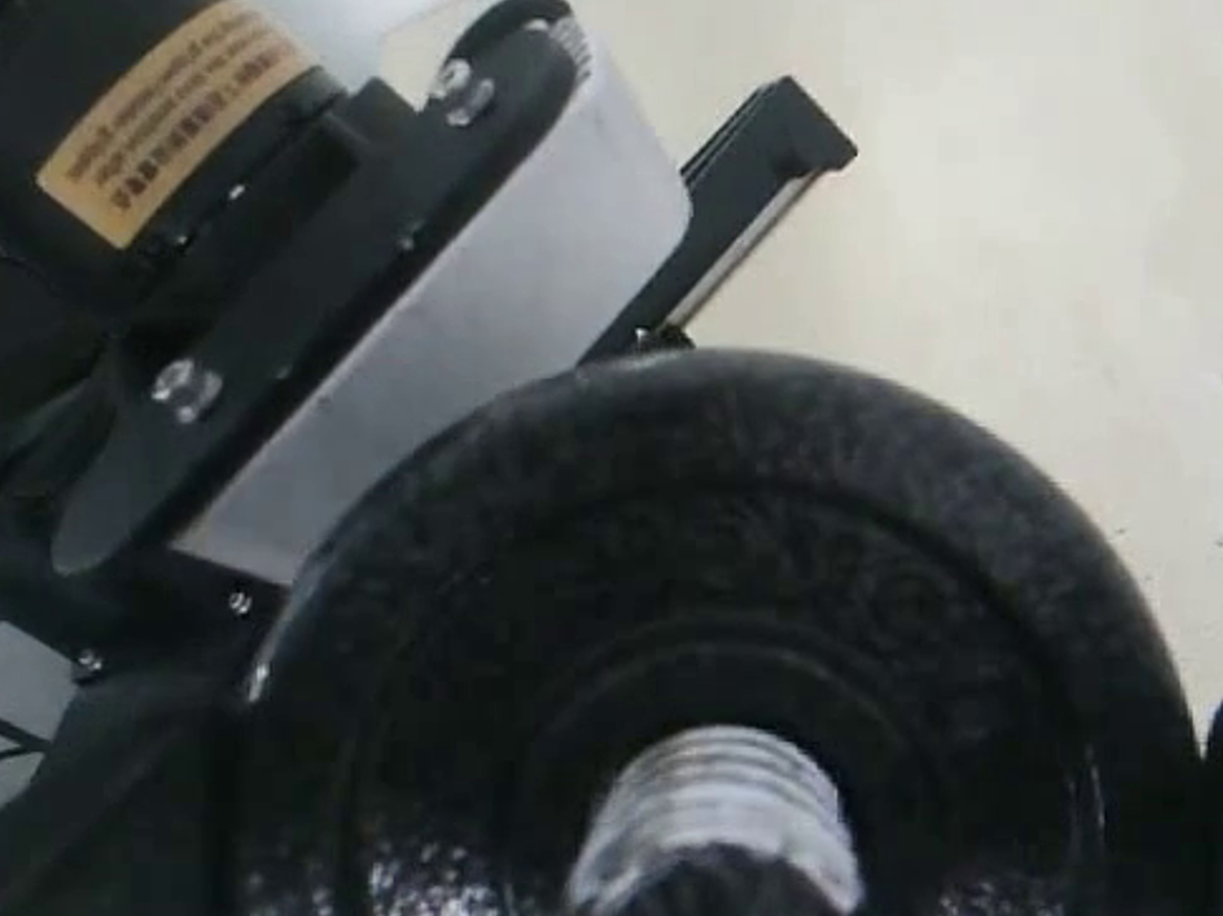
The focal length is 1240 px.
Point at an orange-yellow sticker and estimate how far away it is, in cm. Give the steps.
Position in the image: (228, 59)
Edge pixels: (70, 214), (269, 20)
Apparent size = sqrt((269 - 70)**2 + (214 - 20)**2) = 278 px
Real size ~ 3.6 cm
Distance from the camera = focal length * real size / apparent size = 1240 * 3.6 / 278 = 16.1 cm
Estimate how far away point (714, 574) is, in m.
0.095
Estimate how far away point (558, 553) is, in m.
0.094
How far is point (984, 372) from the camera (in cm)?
46.9
